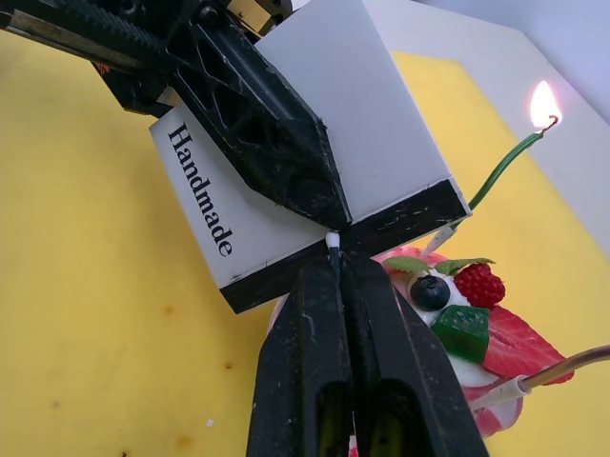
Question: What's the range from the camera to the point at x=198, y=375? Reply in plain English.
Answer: It's roughly 17.4 centimetres from the lens.

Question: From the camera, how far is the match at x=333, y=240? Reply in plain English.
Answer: Approximately 10.9 centimetres.

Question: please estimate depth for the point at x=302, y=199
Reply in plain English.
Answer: I'd estimate 11.1 centimetres.

